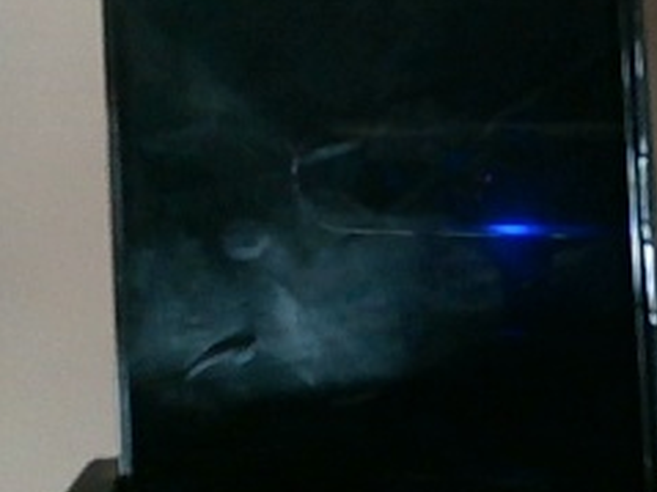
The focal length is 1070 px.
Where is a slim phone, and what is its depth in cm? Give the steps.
Location: (380, 281)
Edge pixels: (117, 320), (655, 299)
Span in pixels = sqrt((655 - 117)**2 + (320 - 299)**2) = 538 px
Physical span ~ 7.3 cm
Distance = focal length * physical span / span in pixels = 1070 * 7.3 / 538 = 14.5 cm
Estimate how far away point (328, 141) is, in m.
0.14
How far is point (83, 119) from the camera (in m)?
0.38
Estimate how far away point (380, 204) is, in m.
0.14
